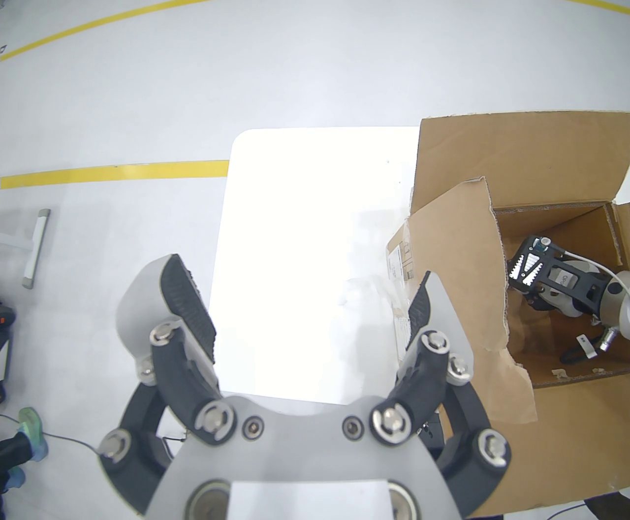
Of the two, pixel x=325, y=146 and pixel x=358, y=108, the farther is pixel x=358, y=108.
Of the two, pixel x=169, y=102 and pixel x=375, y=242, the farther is pixel x=169, y=102.
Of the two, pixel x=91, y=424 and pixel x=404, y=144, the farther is pixel x=91, y=424.
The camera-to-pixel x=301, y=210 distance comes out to 20 inches.
